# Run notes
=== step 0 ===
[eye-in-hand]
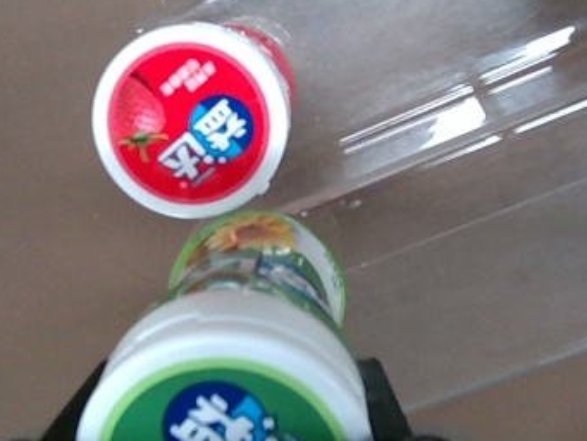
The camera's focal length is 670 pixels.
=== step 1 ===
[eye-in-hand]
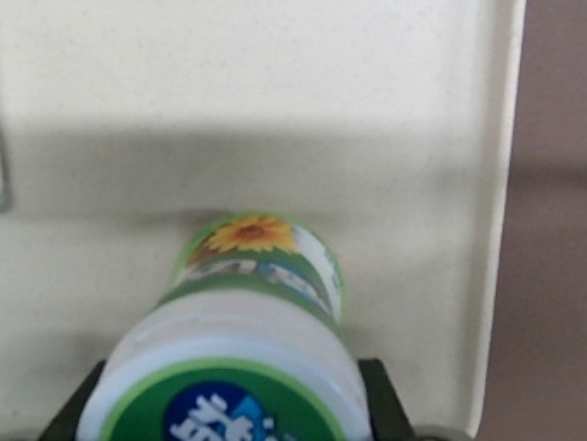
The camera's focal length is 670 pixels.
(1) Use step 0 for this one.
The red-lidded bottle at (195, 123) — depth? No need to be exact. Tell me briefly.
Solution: Looks like 18 cm.
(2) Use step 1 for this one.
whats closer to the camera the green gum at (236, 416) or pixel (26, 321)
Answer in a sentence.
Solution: The green gum at (236, 416) is nearer the lens.
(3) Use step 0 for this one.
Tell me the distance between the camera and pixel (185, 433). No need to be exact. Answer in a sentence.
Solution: Its depth is about 12 cm.
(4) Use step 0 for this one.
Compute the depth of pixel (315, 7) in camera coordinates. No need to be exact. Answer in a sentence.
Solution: The camera is 32 cm from pixel (315, 7).
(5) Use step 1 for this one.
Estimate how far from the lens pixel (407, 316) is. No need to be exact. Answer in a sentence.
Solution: It's roughly 21 cm from the lens.
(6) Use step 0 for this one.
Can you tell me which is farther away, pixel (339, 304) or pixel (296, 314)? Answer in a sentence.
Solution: Pixel (339, 304) is the more distant one.
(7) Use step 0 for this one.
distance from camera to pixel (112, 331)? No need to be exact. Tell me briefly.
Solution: About 39 cm from the camera.
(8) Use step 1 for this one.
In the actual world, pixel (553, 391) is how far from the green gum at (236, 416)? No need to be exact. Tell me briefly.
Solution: approx 14 cm
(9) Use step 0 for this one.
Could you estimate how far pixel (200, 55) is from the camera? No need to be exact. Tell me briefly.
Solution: 17 cm, roughly.
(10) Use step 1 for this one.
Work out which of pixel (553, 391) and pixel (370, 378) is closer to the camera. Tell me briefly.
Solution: Going with pixel (370, 378).
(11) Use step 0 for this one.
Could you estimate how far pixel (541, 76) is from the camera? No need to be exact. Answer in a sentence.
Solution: It's about 32 cm away.
